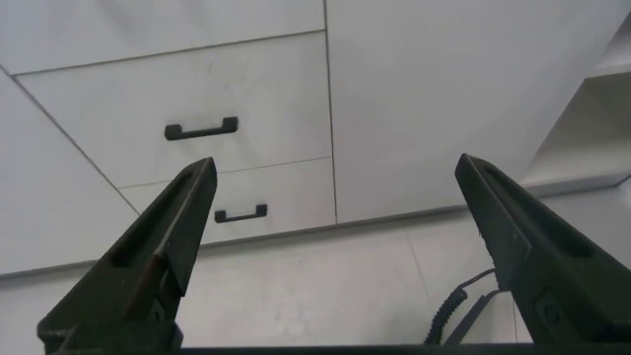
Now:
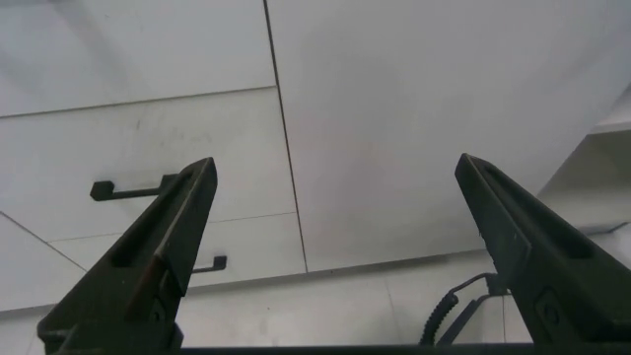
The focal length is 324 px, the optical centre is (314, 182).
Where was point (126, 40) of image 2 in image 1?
out of view
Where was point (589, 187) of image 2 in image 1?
[594, 145]
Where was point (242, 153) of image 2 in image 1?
[290, 95]
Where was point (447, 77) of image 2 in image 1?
[464, 20]
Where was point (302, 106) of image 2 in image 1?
[343, 49]
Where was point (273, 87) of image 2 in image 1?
[322, 30]
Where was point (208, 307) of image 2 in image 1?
[245, 263]
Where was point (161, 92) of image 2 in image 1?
[232, 36]
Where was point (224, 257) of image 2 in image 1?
[264, 206]
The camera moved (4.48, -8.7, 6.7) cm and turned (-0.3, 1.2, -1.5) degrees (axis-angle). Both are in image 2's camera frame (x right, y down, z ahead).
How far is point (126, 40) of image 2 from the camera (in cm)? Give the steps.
In image 1: out of view, so can't triangulate
Depth by eye: about 25.7 cm
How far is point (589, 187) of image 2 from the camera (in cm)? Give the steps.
In image 1: (594, 145)
Lens distortion: small
Corrected for the turn = (594, 145) rotated by (0.3, -1.2, 1.5) degrees = (583, 151)
Parallax in y = 151 - 187 = -36 px
Pixels from centre = 151 - 182 = -31 px
Depth = (focal length * move down - pixels from centre * move ahead) / parallax = (324 * (-8.7) - (-31) * 6.7) / (-36) = (-2818.8 - (-207.7)) / (-36) = -2611.1 / (-36) = 72.5 cm
